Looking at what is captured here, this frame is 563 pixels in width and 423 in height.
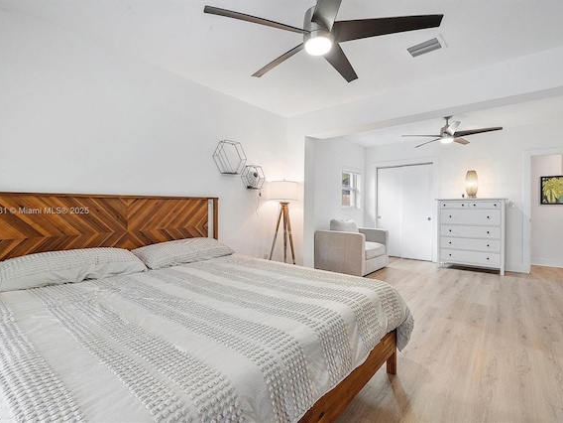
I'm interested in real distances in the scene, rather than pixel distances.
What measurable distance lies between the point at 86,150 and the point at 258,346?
2.24m

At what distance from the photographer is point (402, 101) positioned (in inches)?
126

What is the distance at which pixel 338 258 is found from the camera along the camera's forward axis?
173 inches

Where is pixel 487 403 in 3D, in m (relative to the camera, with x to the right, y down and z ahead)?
(1.19, 1.11, 1.68)

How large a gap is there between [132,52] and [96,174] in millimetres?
1128

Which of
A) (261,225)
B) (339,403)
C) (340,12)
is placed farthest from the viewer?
(261,225)

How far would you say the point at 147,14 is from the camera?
6.72ft

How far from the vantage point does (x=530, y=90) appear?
254 cm

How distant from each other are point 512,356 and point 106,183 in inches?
139

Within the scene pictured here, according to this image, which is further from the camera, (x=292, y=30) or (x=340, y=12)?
(x=340, y=12)

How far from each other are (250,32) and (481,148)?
190 inches

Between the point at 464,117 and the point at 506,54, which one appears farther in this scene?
the point at 464,117

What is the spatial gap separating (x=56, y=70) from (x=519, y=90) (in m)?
3.88

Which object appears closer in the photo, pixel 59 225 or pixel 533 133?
pixel 59 225

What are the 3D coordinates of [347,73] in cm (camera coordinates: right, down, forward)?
(49, -103, 216)

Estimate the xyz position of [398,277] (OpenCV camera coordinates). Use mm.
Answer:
(1815, 1021, 4479)

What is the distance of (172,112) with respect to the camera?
9.60ft

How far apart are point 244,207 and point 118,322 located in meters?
2.49

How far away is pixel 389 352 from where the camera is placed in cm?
187

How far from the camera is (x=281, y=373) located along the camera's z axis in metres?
1.00

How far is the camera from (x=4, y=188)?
201cm

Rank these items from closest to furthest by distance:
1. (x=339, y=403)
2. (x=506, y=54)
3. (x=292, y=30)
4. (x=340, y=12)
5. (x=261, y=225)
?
(x=339, y=403)
(x=292, y=30)
(x=340, y=12)
(x=506, y=54)
(x=261, y=225)

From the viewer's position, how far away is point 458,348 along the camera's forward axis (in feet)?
7.59
